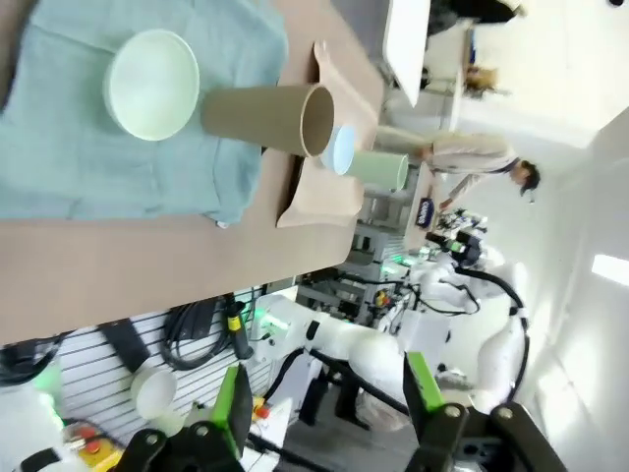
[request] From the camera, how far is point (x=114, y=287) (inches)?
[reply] 15.7 in
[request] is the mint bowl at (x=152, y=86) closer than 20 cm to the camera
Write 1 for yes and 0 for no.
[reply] 0
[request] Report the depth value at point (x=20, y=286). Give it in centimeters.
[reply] 27.9 cm
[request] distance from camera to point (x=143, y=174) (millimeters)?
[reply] 384 mm
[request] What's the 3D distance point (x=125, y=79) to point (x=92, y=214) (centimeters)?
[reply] 15.0 cm
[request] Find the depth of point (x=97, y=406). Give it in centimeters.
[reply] 55.2 cm
